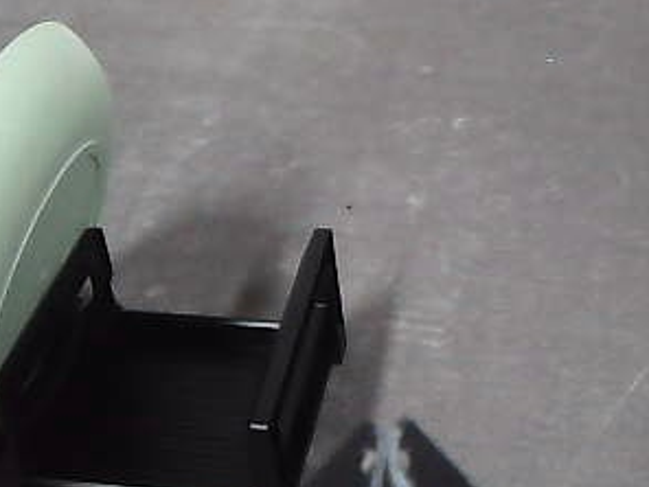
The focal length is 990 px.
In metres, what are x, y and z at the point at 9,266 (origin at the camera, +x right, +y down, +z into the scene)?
(-0.110, 0.008, 0.356)

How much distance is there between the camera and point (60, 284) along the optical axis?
0.439 metres

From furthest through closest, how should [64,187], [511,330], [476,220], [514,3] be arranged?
1. [514,3]
2. [476,220]
3. [511,330]
4. [64,187]

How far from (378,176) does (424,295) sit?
110 millimetres

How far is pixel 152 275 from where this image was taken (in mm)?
553

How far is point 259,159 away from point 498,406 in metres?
0.246

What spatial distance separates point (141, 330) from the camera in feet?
1.637

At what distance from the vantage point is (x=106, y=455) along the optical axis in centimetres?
44.8

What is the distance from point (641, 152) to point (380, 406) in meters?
0.249

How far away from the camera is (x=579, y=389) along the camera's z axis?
1.501 ft

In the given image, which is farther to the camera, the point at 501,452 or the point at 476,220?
the point at 476,220

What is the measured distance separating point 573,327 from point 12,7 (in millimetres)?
543

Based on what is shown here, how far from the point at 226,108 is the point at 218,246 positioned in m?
0.142

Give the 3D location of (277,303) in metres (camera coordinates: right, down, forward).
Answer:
(-0.025, 0.032, 0.525)

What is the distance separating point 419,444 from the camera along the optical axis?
122 mm

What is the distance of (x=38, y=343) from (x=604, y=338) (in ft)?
0.865

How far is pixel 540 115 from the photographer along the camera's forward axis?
634 mm

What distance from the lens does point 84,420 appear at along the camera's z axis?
1.524ft

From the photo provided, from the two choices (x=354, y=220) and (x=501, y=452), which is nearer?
(x=501, y=452)

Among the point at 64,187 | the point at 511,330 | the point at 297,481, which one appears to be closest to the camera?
the point at 64,187

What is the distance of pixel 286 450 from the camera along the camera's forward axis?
40.3cm

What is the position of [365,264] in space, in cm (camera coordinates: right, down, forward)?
(2.2, 1.1, 54.1)

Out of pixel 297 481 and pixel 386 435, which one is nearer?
pixel 386 435
